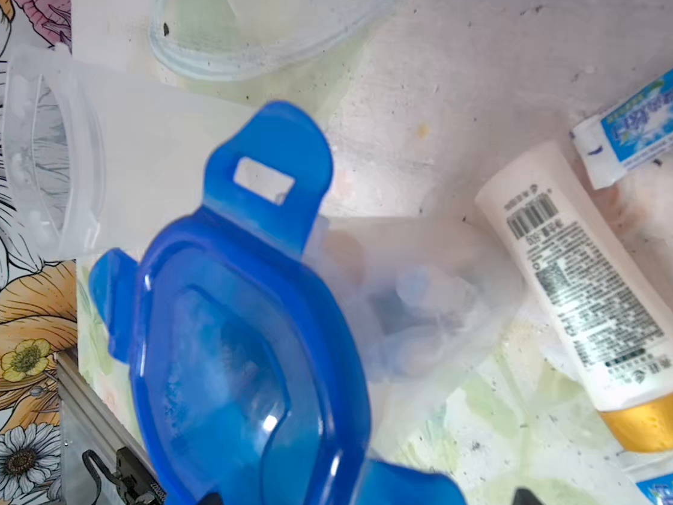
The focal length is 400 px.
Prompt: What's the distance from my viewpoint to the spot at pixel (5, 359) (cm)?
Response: 58.3 cm

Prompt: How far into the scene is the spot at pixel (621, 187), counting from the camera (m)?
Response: 0.161 m

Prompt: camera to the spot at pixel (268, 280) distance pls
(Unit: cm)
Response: 9.7 cm

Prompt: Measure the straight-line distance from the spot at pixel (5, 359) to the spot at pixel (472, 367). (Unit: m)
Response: 0.652 m

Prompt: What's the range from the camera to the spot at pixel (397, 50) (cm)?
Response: 22.1 cm

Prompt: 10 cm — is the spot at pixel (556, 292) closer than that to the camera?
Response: no

